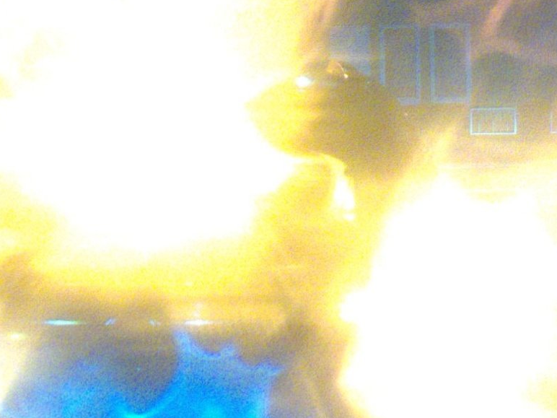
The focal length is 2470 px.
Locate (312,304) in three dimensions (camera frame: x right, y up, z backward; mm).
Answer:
(67, -188, -4925)

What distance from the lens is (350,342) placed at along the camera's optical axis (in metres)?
4.95

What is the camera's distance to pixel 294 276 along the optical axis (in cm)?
491

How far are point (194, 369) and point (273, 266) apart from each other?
26 centimetres

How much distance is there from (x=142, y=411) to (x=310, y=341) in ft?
1.18

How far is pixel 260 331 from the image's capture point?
491cm

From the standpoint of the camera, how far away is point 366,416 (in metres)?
4.87

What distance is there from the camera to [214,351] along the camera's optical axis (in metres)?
4.88

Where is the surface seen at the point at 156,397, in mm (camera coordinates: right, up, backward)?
(-243, -371, -4901)

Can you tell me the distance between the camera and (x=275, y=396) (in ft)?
16.1

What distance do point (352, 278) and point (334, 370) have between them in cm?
19

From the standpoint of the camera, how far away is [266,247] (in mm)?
4909

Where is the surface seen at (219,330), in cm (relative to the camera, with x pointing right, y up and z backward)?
(-12, -24, -485)

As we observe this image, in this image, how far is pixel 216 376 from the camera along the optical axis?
491cm

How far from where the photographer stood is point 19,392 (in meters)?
4.96
